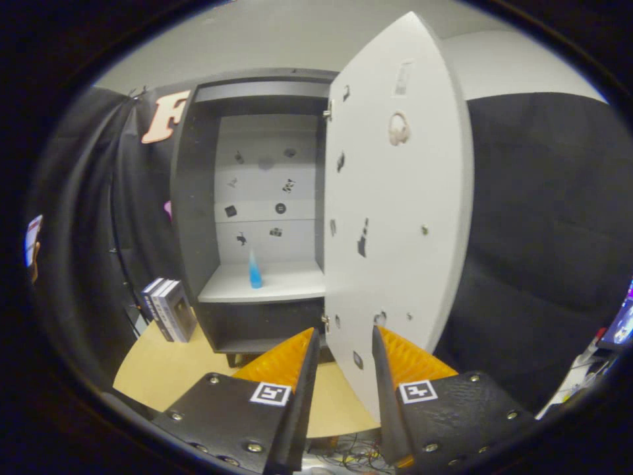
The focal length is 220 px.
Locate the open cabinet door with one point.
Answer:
[399, 218]

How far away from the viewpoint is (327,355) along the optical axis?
609 millimetres

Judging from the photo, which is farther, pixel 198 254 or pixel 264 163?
pixel 264 163

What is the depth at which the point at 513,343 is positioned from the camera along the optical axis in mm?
521

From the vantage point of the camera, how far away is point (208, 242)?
60.2 centimetres

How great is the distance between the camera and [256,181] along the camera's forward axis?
27.45 inches

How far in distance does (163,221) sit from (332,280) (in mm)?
732

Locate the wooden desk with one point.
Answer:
[165,379]

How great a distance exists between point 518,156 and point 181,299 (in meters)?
1.498

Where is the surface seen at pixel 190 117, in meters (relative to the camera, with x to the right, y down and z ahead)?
(-0.314, -0.325, 0.370)

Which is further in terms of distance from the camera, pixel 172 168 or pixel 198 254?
pixel 198 254

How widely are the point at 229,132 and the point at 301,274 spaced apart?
0.613 m

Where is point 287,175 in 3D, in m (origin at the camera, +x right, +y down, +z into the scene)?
(-0.103, -0.244, 0.712)

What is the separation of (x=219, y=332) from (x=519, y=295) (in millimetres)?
1133

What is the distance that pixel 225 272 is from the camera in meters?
0.625

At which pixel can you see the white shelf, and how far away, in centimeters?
(277,285), 54.5 centimeters

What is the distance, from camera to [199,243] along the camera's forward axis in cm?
52.8

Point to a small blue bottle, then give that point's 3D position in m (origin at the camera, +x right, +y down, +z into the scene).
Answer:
[254,270], at (-0.161, 0.096, 0.536)

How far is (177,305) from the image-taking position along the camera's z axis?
63.9cm

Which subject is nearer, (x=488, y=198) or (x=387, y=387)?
(x=387, y=387)

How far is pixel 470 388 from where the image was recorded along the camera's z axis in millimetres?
46
